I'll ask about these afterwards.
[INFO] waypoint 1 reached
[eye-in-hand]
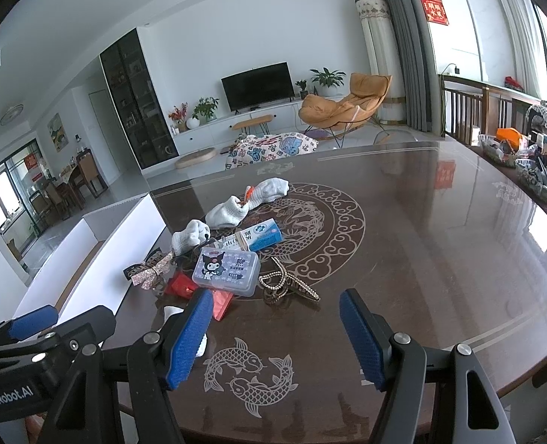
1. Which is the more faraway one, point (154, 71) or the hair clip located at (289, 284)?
point (154, 71)
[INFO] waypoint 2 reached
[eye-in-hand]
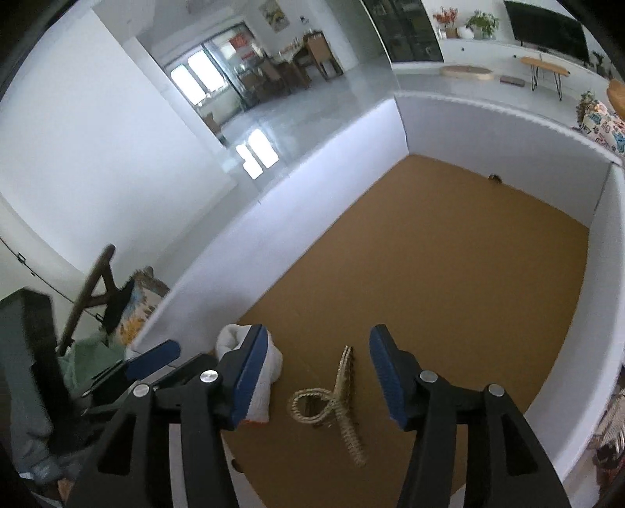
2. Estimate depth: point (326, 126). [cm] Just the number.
197.4
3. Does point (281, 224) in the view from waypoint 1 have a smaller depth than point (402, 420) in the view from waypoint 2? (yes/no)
no
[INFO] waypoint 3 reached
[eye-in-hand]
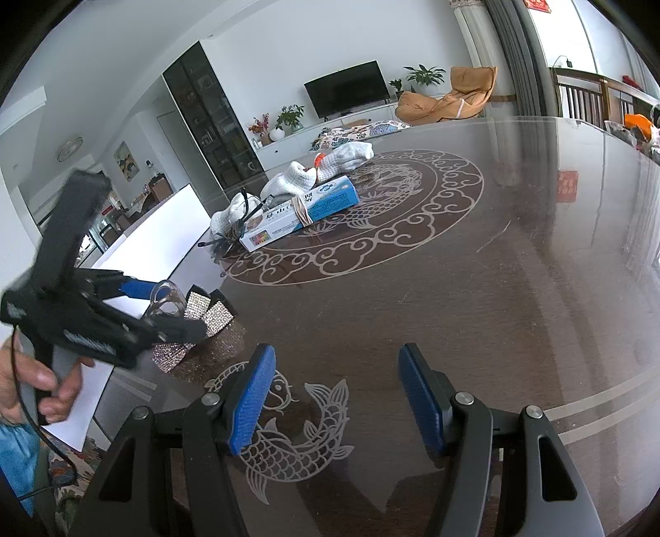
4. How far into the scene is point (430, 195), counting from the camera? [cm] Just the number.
24.3
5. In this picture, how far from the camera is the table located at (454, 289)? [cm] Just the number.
14.9
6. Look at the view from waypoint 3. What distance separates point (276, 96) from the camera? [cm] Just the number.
246.9
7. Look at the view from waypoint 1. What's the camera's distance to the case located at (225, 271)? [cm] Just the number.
31.6
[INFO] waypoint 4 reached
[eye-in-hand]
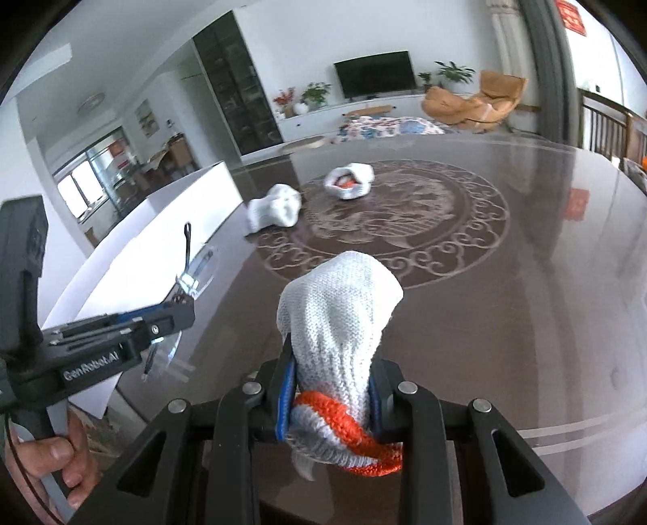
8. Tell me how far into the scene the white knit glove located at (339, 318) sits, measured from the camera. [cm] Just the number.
10.0
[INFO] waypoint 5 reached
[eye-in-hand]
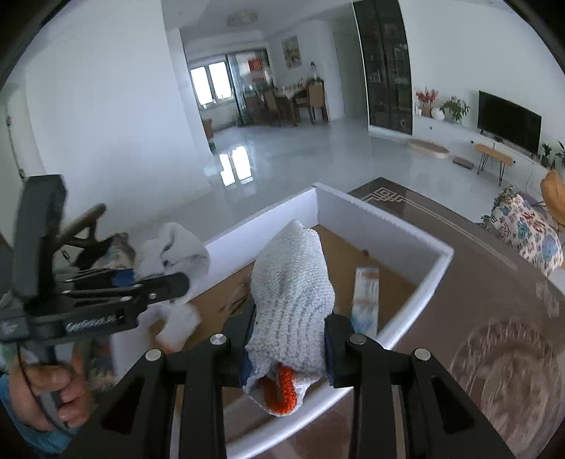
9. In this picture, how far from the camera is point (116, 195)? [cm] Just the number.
147.2
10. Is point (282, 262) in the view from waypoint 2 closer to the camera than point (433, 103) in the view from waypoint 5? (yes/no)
yes
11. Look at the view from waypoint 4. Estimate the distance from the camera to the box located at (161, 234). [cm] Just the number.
30.6
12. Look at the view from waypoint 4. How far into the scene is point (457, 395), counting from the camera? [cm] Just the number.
13.5
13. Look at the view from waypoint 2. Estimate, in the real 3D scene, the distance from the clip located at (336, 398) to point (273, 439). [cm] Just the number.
8.2
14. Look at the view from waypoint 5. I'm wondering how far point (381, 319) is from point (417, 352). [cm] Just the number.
25.6
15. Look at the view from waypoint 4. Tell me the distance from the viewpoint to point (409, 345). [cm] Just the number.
17.3
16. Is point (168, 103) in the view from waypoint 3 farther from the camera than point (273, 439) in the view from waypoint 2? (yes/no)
yes
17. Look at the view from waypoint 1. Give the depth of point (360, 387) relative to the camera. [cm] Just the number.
18.2
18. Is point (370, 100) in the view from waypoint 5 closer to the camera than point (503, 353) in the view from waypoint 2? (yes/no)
no
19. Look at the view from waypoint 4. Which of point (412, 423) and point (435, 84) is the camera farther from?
point (435, 84)
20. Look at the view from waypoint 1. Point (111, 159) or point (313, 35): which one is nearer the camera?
point (313, 35)
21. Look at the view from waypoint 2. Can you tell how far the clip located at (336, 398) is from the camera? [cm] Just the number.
18.6
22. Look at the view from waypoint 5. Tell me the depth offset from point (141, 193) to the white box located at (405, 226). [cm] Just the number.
-134.5
